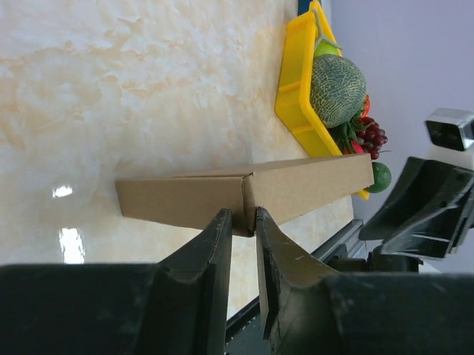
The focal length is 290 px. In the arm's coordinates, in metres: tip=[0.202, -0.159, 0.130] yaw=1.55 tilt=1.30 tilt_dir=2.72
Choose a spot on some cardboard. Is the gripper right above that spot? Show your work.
Cardboard: pixel (292, 188)
Spot straight below the gripper: (242, 215)
Gap right in the image ≈ 0.035 m
Gap up in the image ≈ 0.018 m
Image right, in the arm's axes = (cos(yaw), sin(yaw)) = (cos(1.55), sin(1.55)) = (0.021, 1.000)
Image up, in the arm's axes = (-sin(yaw), cos(yaw)) = (-1.000, 0.021)
Move = gap right × image right + gap up × image up = 0.035 × (0.021, 1.000) + 0.018 × (-1.000, 0.021) = (-0.017, 0.035) m
Target = tip + move = (0.202, -0.159) + (-0.017, 0.035) = (0.185, -0.124) m
Length of the move = √((-0.017)² + 0.035²) = 0.039 m
Lined up (within 0.02 m)? 0.039 ≥ 0.02, so no
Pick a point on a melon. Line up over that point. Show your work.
Melon: pixel (338, 81)
Spot straight below the gripper: (242, 215)
Gap right in the image ≈ 0.279 m
Gap up in the image ≈ 0.223 m
Image right, in the arm's axes = (cos(yaw), sin(yaw)) = (cos(1.55), sin(1.55)) = (0.021, 1.000)
Image up, in the arm's axes = (-sin(yaw), cos(yaw)) = (-1.000, 0.021)
Move = gap right × image right + gap up × image up = 0.279 × (0.021, 1.000) + 0.223 × (-1.000, 0.021) = (-0.217, 0.284) m
Target = tip + move = (0.202, -0.159) + (-0.217, 0.284) = (-0.015, 0.125) m
Length of the move = √((-0.217)² + 0.284²) = 0.357 m
Lined up before moving (within 0.02 m)? 0.357 ≥ 0.02, so no
